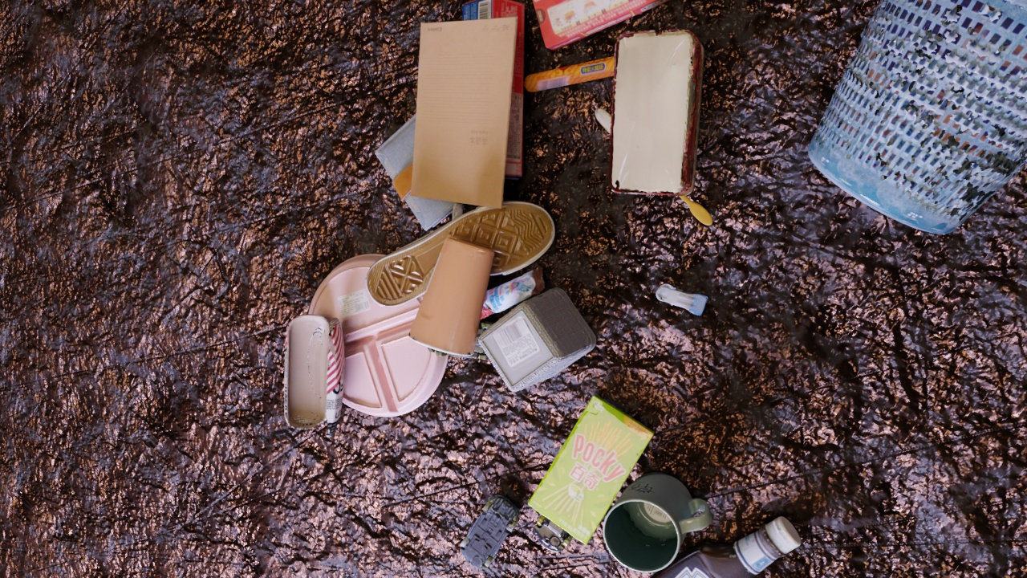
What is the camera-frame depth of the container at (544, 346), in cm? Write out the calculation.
Edge pixels: (495, 369), (578, 311)
Physical span across the line of sight ~ 12.0 cm
Apparent span = sqrt((578 - 495)**2 + (369 - 311)**2) = 101 px
Focal length ~ 740 px
Depth = focal length * physical span / apparent span = 740 * 12.0 / 101 = 87.9 cm
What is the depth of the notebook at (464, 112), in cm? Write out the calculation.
Edge pixels: (469, 20), (457, 202)
Physical span across the line of sight ~ 21.6 cm
Apparent span = sqrt((469 - 457)**2 + (202 - 20)**2) = 182 px
Depth = focal length * physical span / apparent span = 740 * 21.6 / 182 = 87.8 cm
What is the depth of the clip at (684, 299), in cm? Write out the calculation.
Edge pixels: (655, 290), (705, 307)
Physical span across the line of sight ~ 5.9 cm
Apparent span = sqrt((705 - 655)**2 + (307 - 290)**2) = 53 px
Depth = focal length * physical span / apparent span = 740 * 5.9 / 53 = 82.4 cm
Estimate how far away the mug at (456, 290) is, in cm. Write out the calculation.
Edge pixels: (470, 243), (438, 351)
Physical span across the line of sight ~ 13.0 cm
Apparent span = sqrt((470 - 438)**2 + (351 - 243)**2) = 113 px
Depth = focal length * physical span / apparent span = 740 * 13.0 / 113 = 85.1 cm
